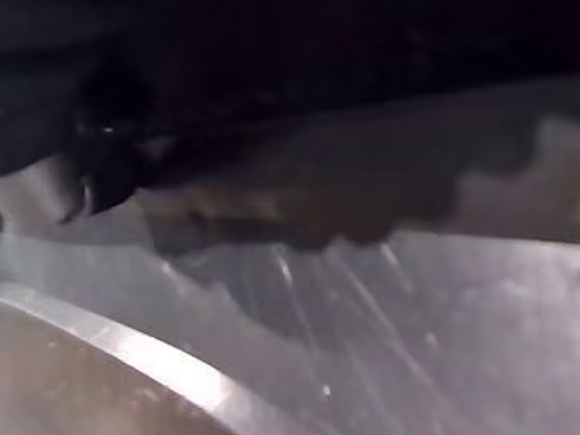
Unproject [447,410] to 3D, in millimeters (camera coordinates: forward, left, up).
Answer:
(75, -21, -26)

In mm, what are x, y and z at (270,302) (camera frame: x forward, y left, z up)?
(93, 4, -15)

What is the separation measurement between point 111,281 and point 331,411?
0.210 ft

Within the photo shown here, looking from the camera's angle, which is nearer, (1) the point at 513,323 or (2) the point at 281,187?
(1) the point at 513,323

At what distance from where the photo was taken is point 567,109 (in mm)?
73

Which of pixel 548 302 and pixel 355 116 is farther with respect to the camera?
pixel 355 116

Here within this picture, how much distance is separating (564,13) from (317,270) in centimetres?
5.1

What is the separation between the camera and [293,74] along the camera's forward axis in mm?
92

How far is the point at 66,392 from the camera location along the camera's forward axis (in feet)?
0.392

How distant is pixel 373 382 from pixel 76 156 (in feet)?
0.257

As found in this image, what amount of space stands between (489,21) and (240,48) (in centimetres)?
3.9

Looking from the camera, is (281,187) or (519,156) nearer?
(519,156)

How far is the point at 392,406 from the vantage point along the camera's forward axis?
0.260ft

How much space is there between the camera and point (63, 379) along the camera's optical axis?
0.396ft

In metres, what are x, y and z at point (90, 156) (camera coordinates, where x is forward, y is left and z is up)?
(0.113, 0.046, 0.014)

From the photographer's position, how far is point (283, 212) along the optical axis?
9.5 cm

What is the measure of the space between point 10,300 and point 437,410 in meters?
0.125

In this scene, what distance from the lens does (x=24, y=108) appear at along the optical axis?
88 mm

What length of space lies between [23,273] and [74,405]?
0.165 feet

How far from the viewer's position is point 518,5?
0.076 m

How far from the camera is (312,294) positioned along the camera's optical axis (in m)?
0.089
